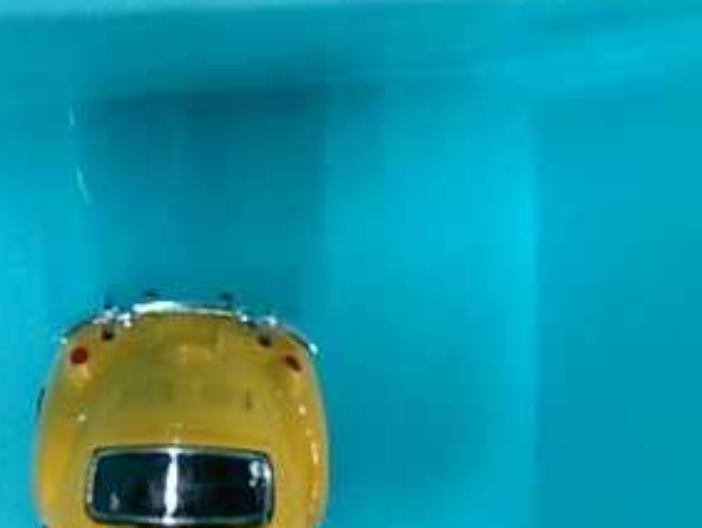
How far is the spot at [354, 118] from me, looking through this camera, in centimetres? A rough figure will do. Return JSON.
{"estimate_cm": 21}
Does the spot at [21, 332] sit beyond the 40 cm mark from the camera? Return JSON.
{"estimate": false}
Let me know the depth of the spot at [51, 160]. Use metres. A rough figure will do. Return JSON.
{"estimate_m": 0.19}
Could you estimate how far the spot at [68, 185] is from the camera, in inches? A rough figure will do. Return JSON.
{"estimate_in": 7}
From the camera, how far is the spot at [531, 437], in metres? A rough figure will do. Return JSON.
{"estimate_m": 0.24}
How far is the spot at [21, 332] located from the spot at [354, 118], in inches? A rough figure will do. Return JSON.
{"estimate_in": 3}
